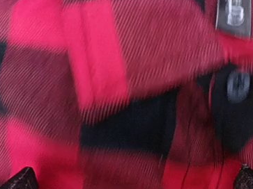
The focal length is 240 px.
[request] From the camera, how far is the plaid flannel shirt at column 127, row 33? Roughly is fine.
[reply] 8 cm
[request] Calculate the end-effector-frame translation, excluding approach, that aligns the gripper with the plaid flannel shirt at column 127, row 33. Roughly is fine.
[reply] left: 0 cm / up: 6 cm
